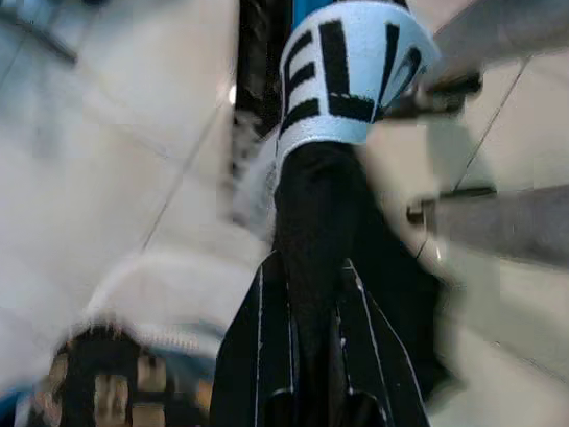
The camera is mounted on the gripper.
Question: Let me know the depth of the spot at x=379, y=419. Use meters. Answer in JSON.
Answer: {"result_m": 0.065}

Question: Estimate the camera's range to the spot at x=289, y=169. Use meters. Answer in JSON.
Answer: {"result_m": 0.099}

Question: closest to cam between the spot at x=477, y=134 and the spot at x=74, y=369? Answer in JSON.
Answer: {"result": "spot at x=74, y=369"}

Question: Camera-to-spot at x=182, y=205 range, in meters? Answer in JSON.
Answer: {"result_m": 0.939}

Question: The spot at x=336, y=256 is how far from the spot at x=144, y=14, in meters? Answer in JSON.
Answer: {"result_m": 1.035}

